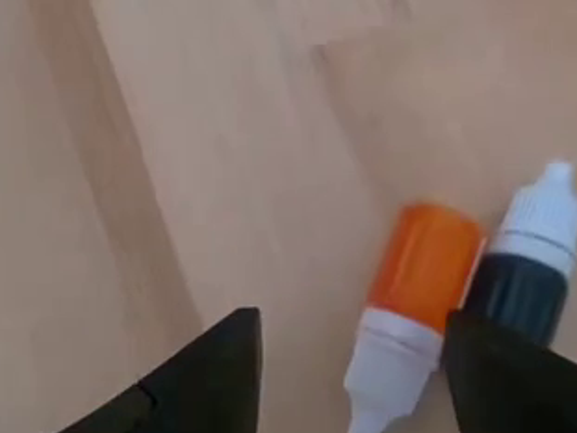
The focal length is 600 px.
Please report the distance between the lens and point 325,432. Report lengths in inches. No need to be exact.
5 inches
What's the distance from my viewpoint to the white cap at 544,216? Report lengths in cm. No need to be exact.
13 centimeters
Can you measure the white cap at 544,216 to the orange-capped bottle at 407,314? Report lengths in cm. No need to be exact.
4 centimeters
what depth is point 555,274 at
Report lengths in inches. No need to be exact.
5 inches
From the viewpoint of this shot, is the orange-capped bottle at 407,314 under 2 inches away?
no
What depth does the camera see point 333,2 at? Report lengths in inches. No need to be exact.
6 inches
